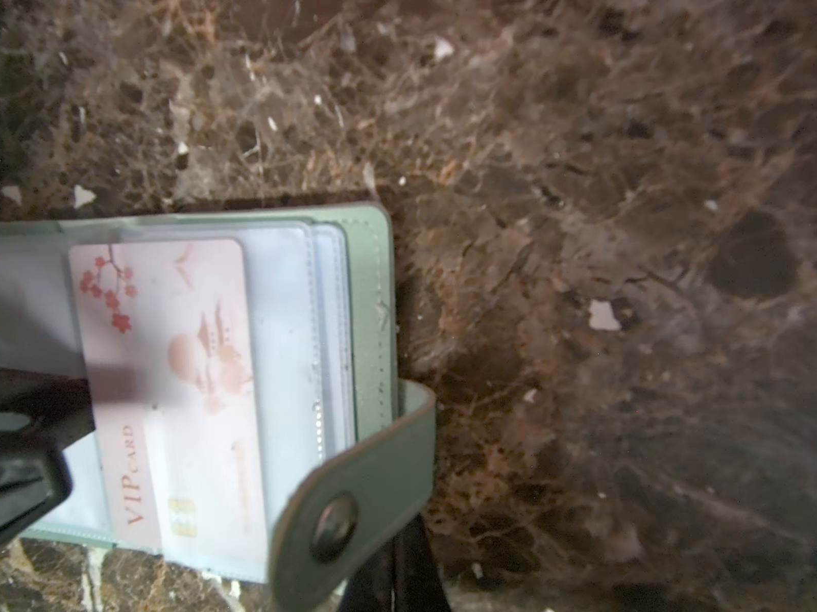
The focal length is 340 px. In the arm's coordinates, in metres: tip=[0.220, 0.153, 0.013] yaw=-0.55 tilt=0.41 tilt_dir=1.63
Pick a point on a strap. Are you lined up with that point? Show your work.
Strap: pixel (360, 492)
Where the gripper would land: (390, 503)
Gap right in the image ≈ 0.003 m
Gap up in the image ≈ 0.026 m
Image right, in the arm's axes = (cos(yaw), sin(yaw)) = (cos(-0.55), sin(-0.55)) = (0.853, -0.523)
Image up, in the arm's axes = (-sin(yaw), cos(yaw)) = (0.523, 0.853)
Move = gap right × image right + gap up × image up = 0.003 × (0.853, -0.523) + 0.026 × (0.523, 0.853) = (0.016, 0.021) m
New position = tip + move = (0.220, 0.153) + (0.016, 0.021) = (0.236, 0.174) m
Length of the move = √(0.016² + 0.021²) = 0.026 m
Lined up (within 0.02 m)? 0.026 ≥ 0.02, so no
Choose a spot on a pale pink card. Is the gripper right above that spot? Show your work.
Pale pink card: pixel (168, 370)
Where the gripper would land: (390, 503)
Gap right in the image ≈ -0.060 m
Gap up in the image ≈ 0.037 m
Image right, in the arm's axes = (cos(yaw), sin(yaw)) = (cos(-0.55), sin(-0.55)) = (0.853, -0.523)
Image up, in the arm's axes = (-sin(yaw), cos(yaw)) = (0.523, 0.853)
Move = gap right × image right + gap up × image up = -0.060 × (0.853, -0.523) + 0.037 × (0.523, 0.853) = (-0.032, 0.063) m
New position = tip + move = (0.220, 0.153) + (-0.032, 0.063) = (0.188, 0.216) m
Length of the move = √((-0.032)² + 0.063²) = 0.071 m
Lined up (within 0.02 m)? 0.071 ≥ 0.02, so no
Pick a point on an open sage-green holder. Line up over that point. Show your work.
Open sage-green holder: pixel (371, 276)
Where the gripper would land: (390, 503)
Gap right in the image ≈ -0.002 m
Gap up in the image ≈ 0.061 m
Image right, in the arm's axes = (cos(yaw), sin(yaw)) = (cos(-0.55), sin(-0.55)) = (0.853, -0.523)
Image up, in the arm's axes = (-sin(yaw), cos(yaw)) = (0.523, 0.853)
Move = gap right × image right + gap up × image up = -0.002 × (0.853, -0.523) + 0.061 × (0.523, 0.853) = (0.030, 0.053) m
New position = tip + move = (0.220, 0.153) + (0.030, 0.053) = (0.250, 0.206) m
Length of the move = √(0.030² + 0.053²) = 0.061 m
Lined up before moving (within 0.02 m)? 0.061 ≥ 0.02, so no
